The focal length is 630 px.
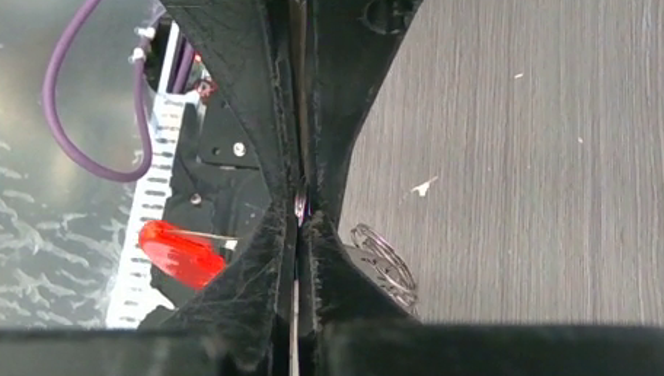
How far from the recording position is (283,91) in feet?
0.390

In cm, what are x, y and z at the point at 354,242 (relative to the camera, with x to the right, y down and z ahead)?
(1.7, 4.1, 48.3)

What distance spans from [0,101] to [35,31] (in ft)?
0.231

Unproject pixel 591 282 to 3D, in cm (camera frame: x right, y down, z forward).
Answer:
(18.8, 6.7, 46.7)

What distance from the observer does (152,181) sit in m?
0.507

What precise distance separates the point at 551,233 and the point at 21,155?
43.3cm

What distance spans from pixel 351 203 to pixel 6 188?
287mm

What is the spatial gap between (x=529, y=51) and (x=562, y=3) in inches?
2.07

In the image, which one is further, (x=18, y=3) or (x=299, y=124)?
(x=18, y=3)

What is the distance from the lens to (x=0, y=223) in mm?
508

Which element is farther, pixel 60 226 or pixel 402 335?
pixel 60 226

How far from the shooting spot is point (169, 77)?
0.527 m

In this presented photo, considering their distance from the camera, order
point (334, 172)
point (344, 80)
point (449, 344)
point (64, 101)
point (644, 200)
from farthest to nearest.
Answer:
point (64, 101), point (644, 200), point (334, 172), point (344, 80), point (449, 344)

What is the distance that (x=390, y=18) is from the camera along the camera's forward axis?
10.2 cm

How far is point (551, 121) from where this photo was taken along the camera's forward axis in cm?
49.6

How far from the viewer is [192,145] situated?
1.668 feet

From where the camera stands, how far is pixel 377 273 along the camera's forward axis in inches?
18.71
